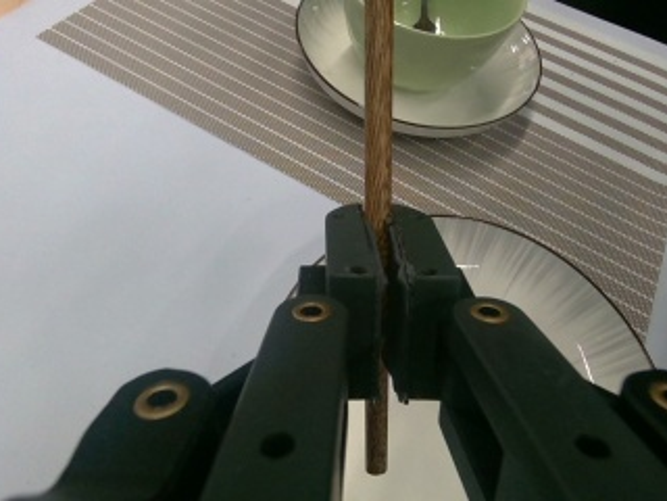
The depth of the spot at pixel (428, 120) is 315mm.
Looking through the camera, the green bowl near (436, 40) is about 260mm away.
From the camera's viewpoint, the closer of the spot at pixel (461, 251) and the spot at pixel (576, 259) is the spot at pixel (461, 251).
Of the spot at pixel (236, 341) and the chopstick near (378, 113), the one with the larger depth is the spot at pixel (236, 341).
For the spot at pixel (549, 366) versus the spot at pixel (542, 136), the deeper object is the spot at pixel (542, 136).
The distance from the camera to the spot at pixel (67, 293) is 238mm.
